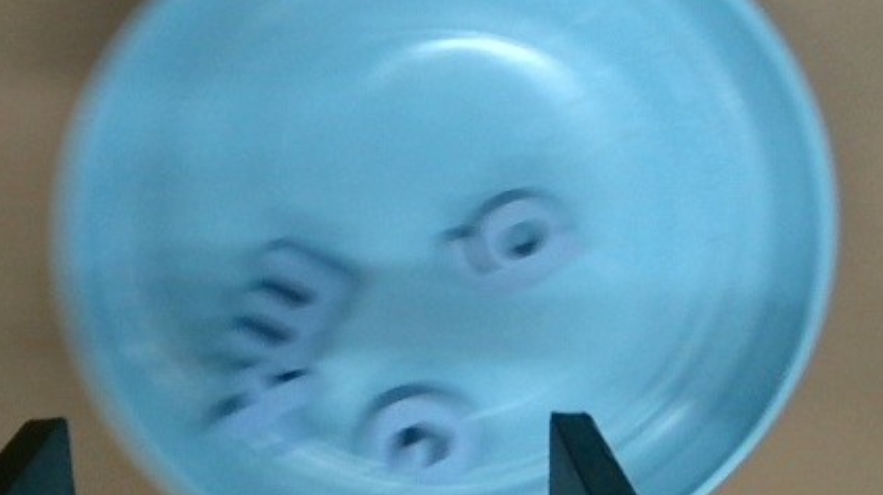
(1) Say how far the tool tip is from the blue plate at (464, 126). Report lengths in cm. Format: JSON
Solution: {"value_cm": 9.1}
